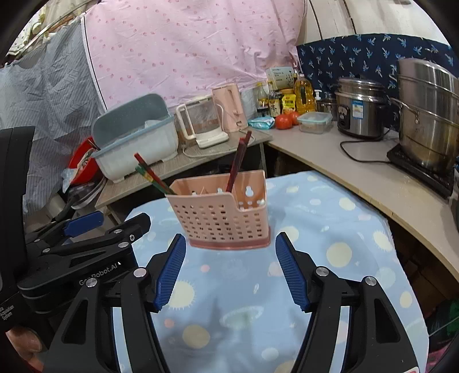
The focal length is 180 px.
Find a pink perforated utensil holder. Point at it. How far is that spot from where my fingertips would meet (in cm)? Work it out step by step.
Where the fingertips would meet: at (232, 242), depth: about 12.9 cm
Pink perforated utensil holder: at (219, 219), depth: about 32.5 cm
Forward = object depth - fingertip depth = 32.5 - 12.9 = 19.6 cm
Right of the fingertips: about -2.3 cm
Down from the fingertips: about 1.2 cm
Total distance = sqrt(forward^2 + right^2 + down^2) = sqrt(19.6^2 + (-2.3)^2 + 1.2^2) = 19.8 cm
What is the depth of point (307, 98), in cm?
79.1
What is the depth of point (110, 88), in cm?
65.6
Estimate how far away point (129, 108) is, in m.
0.680
